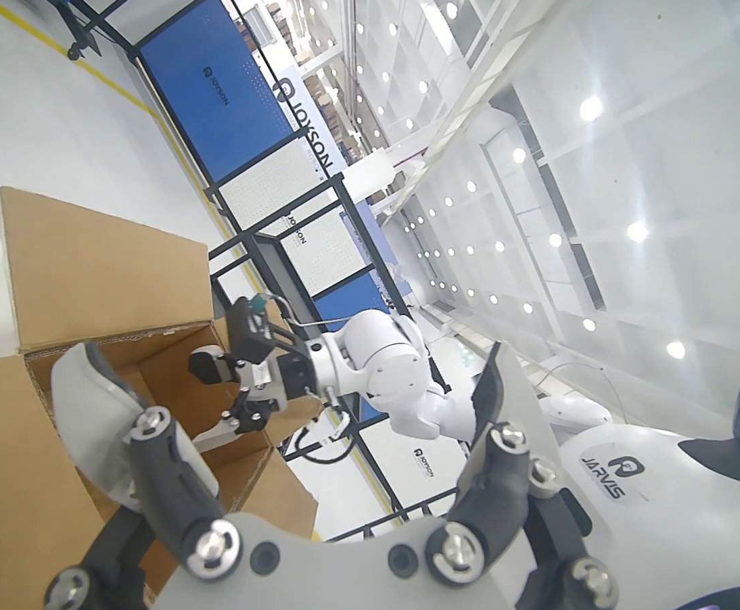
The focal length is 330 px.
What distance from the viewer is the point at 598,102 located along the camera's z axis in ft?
13.33

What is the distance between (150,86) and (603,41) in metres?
4.69

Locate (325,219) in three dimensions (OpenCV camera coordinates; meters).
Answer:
(-0.430, -0.812, 3.122)

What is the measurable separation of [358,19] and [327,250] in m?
4.26

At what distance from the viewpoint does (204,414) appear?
0.49 m

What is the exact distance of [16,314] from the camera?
7.50 inches

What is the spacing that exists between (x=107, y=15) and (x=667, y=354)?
24.052ft

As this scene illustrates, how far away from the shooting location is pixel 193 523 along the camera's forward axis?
6.0 cm

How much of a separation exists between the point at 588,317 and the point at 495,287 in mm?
1896

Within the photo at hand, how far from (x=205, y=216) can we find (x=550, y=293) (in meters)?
5.71

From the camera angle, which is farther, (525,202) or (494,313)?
(494,313)

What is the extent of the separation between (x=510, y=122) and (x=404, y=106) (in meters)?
1.78

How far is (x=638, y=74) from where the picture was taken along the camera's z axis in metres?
3.55

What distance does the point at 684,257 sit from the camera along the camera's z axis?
4.14m

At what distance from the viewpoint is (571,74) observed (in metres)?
4.12

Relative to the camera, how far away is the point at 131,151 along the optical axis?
2.06 m

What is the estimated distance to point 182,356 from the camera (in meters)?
0.49

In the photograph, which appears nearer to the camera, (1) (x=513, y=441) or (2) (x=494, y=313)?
(1) (x=513, y=441)

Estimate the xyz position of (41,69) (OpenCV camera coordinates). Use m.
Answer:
(-1.787, -1.315, 1.529)

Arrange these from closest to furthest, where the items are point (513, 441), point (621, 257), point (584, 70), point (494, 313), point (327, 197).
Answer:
point (513, 441), point (327, 197), point (584, 70), point (621, 257), point (494, 313)

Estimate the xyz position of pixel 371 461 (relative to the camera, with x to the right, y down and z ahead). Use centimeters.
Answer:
(1.8, 162.6, 326.4)

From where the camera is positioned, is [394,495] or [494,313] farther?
[494,313]

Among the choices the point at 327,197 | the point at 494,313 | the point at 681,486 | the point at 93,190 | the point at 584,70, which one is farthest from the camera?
the point at 494,313
